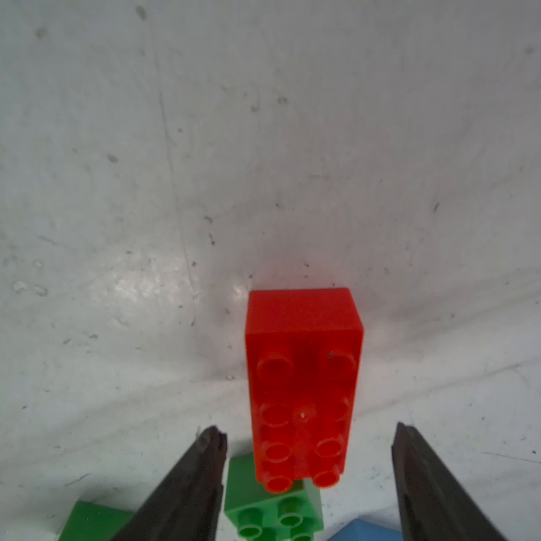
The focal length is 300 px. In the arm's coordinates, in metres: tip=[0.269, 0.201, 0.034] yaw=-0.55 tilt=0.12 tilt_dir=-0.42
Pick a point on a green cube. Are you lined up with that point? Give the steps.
Green cube: pixel (270, 517)
Spot straight below the gripper: (314, 443)
Error right in the picture ≈ -0.016 m
Error up in the picture ≈ -0.045 m
Picture right, in the arm's axes = (cos(yaw), sin(yaw)) = (cos(-0.55), sin(-0.55)) = (0.853, -0.523)
Picture up, in the arm's axes = (-sin(yaw), cos(yaw)) = (0.523, 0.853)
Move = error right * picture right + error up * picture up = -0.016 * (0.853, -0.523) + (-0.045) * (0.523, 0.853) = (-0.037, -0.030) m
Target = tip + move = (0.269, 0.201) + (-0.037, -0.030) = (0.232, 0.171) m
Length of the move = sqrt((-0.037)^2 + (-0.030)^2) = 0.048 m
Lined up (within 0.02 m)? 0.048 >= 0.02, so no
